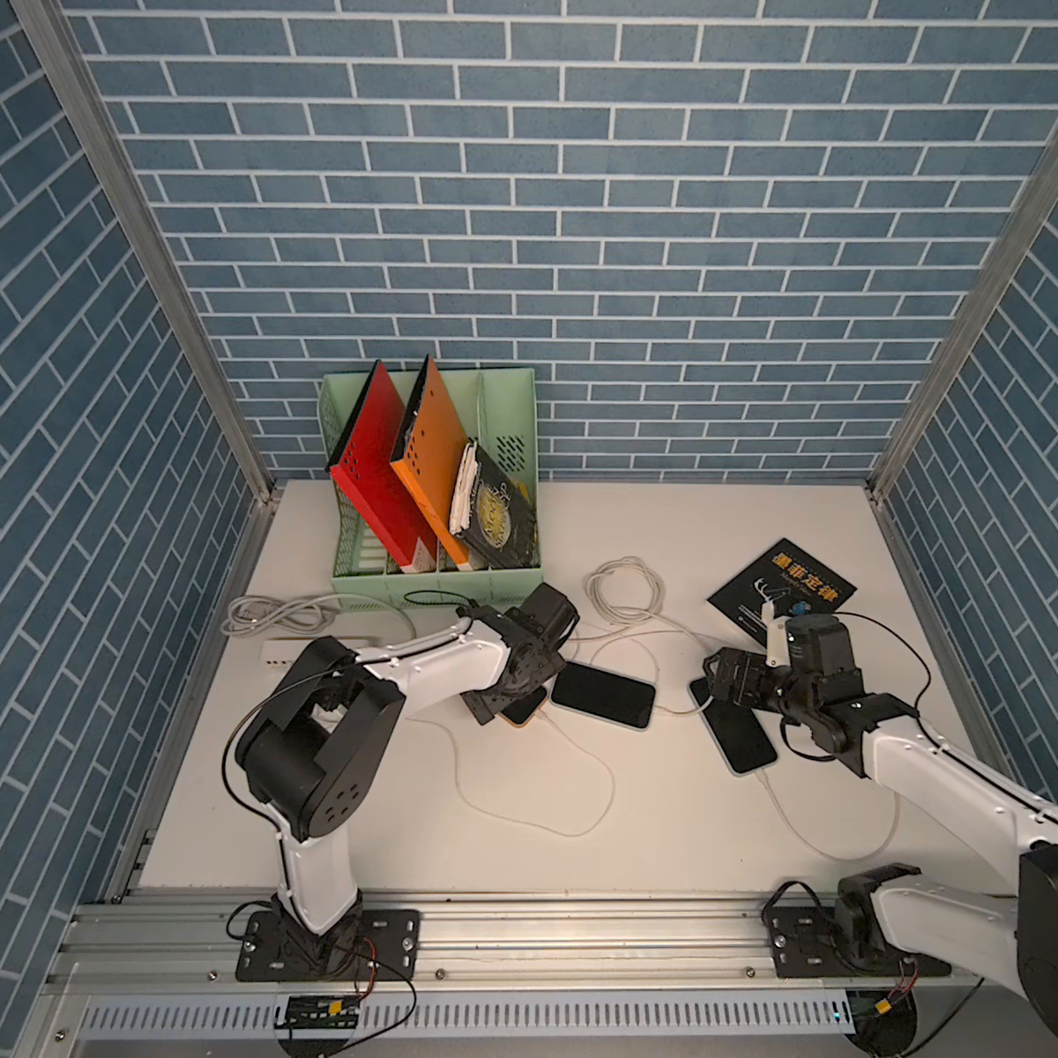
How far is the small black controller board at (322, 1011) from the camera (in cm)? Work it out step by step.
Edge pixels: (286, 1011), (358, 1011)
Real size: about 8.2 cm
Size in pixels = 358 - 286 = 72 px
Focal length: about 650 px
Depth = focal length * real size / size in pixels = 650 * 8.2 / 72 = 74.0 cm
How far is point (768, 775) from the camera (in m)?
0.882
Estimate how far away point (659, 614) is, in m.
1.041
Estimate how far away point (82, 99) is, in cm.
75.4
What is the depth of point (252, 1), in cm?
71.2
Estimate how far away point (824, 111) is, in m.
0.788
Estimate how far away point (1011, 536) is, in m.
0.935
